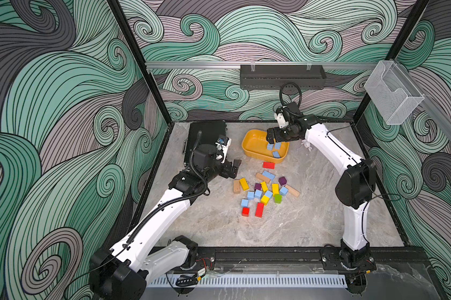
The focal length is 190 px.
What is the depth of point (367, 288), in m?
0.69
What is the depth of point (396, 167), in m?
0.93
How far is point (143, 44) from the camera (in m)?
0.91
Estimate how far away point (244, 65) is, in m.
0.94
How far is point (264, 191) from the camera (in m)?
0.92
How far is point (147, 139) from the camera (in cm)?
103.6
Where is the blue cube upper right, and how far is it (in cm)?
(284, 190), 90.8 cm
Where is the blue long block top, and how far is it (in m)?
(268, 174), 0.980 m
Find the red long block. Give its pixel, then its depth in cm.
(259, 209), 87.6 cm
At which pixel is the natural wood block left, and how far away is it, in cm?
(237, 184), 93.4 cm
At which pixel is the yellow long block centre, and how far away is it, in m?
(275, 188), 0.933 m
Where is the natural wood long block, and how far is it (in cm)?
(292, 190), 92.7 cm
